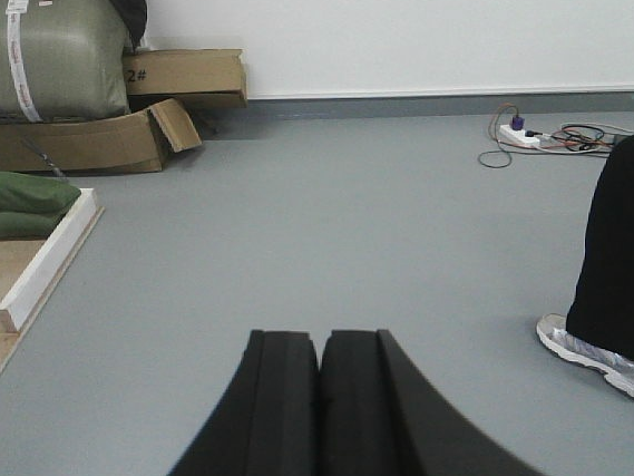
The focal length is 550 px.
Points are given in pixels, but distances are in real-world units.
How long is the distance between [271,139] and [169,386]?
146.8 centimetres

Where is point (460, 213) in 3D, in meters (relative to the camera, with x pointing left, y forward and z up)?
(-0.507, 1.944, 0.087)

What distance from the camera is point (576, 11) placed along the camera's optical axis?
243.5 centimetres

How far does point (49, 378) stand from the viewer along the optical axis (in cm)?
133.9

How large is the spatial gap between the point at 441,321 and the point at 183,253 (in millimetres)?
834

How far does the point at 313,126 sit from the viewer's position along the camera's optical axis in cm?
265.7

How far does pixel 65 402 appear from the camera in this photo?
1.273 m

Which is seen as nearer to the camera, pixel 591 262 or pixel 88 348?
pixel 591 262

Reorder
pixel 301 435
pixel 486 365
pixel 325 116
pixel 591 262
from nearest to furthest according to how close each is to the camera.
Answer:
pixel 301 435, pixel 591 262, pixel 486 365, pixel 325 116

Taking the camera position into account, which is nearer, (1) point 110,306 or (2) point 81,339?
(2) point 81,339

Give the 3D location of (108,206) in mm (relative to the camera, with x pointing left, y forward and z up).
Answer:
(768, 2043, 116)

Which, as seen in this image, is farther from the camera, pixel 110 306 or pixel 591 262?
pixel 110 306

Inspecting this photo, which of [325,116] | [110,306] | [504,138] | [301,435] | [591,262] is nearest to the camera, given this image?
[301,435]

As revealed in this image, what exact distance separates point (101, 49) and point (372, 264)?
133.1 centimetres

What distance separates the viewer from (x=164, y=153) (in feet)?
7.624

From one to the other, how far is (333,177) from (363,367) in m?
2.098

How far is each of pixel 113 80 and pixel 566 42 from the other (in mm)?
1987

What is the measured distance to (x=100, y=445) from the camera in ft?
3.862

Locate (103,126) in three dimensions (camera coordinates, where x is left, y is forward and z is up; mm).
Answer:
(814, 2105, 426)

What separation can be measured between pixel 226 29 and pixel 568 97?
166.1cm

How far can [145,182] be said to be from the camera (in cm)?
220.1

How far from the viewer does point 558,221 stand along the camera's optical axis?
1.881 m

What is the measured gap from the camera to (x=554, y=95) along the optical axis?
2669mm
